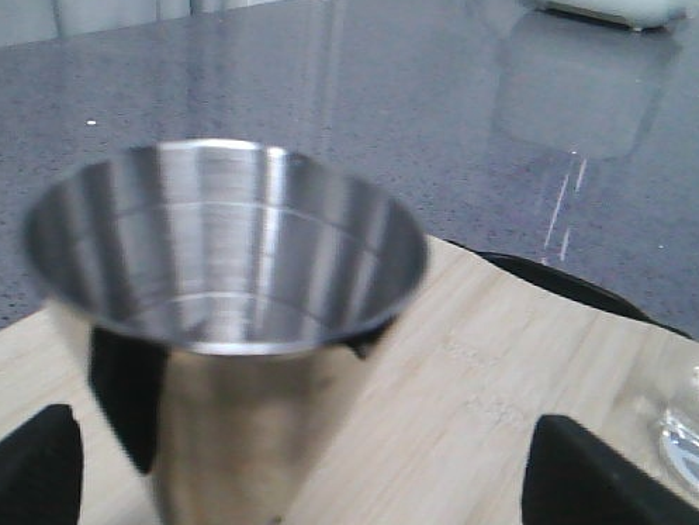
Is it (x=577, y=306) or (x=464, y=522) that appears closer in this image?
(x=464, y=522)

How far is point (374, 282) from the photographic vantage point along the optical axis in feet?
0.310

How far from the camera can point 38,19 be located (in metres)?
0.567

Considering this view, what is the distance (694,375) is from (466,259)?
115 mm

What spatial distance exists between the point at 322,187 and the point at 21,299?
21.7 centimetres

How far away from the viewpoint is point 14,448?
9.2 cm

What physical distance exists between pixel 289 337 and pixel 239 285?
0.011 metres

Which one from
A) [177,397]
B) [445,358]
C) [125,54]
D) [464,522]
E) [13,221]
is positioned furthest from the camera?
[125,54]

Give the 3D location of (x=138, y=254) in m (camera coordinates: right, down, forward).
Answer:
(-0.030, -0.001, 0.098)

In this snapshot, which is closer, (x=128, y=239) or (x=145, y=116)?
(x=128, y=239)

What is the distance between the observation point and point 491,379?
0.243 m

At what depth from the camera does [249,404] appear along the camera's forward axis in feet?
0.232

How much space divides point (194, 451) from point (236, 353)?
0.059 feet

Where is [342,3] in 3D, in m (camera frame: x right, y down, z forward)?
(-0.009, -0.308, 0.829)

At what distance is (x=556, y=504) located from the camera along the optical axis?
10.9 centimetres

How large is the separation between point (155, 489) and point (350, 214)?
45 millimetres

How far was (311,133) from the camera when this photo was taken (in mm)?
469

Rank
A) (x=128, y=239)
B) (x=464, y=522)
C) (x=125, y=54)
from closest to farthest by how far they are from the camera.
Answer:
(x=128, y=239)
(x=464, y=522)
(x=125, y=54)

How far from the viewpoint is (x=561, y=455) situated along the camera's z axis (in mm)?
106

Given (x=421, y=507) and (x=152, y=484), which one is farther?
(x=421, y=507)

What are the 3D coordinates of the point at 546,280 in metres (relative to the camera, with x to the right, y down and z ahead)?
(0.090, 0.008, 0.326)

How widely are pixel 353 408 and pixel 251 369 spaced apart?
15.9 centimetres

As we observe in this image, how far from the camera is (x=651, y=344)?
0.276 meters
